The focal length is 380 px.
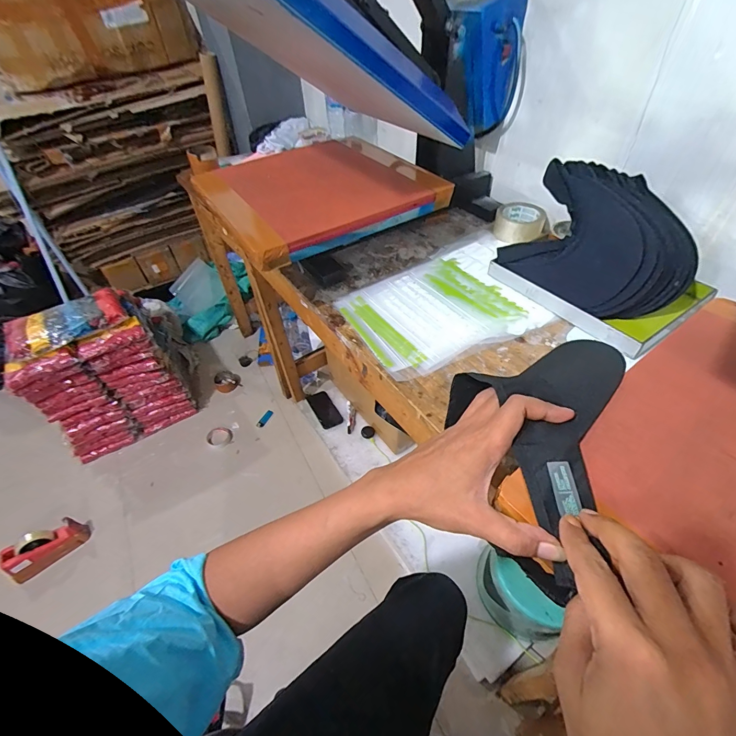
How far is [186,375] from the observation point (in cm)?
148.1

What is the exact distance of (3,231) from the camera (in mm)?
1360

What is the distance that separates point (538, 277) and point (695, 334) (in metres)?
0.32

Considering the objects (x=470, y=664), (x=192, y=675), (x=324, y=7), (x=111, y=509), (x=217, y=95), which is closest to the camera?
(x=192, y=675)

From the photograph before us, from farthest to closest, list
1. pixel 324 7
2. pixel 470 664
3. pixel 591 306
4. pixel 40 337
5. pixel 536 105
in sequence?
pixel 40 337, pixel 470 664, pixel 536 105, pixel 591 306, pixel 324 7

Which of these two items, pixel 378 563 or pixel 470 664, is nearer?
pixel 470 664

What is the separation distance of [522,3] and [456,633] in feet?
3.46

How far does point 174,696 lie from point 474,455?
299 millimetres

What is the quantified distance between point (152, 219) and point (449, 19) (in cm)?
137.9

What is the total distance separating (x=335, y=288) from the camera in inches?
29.12

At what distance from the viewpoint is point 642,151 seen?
0.64 metres

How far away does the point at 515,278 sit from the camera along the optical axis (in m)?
0.70

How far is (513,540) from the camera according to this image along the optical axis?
0.874 ft

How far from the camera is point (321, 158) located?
2.463 ft

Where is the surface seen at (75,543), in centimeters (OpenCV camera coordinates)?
(-85.4, 51.7, 107.6)

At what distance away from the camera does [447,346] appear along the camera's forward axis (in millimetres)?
616

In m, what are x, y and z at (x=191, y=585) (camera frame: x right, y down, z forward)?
(-0.169, 0.209, 0.350)

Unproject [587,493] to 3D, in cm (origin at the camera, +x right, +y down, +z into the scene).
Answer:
(16.7, 9.7, 28.2)

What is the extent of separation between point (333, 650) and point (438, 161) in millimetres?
974

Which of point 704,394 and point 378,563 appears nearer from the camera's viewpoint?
point 704,394

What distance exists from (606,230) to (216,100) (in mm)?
1475

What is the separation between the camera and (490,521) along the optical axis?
11.12 inches
